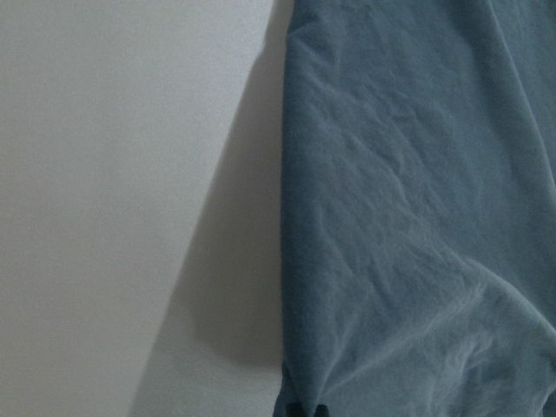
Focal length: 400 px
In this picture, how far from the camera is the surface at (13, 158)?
155 mm.

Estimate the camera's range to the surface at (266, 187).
207 mm.

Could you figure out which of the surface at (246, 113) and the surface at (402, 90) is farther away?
The surface at (402, 90).

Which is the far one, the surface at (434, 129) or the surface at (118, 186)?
The surface at (434, 129).

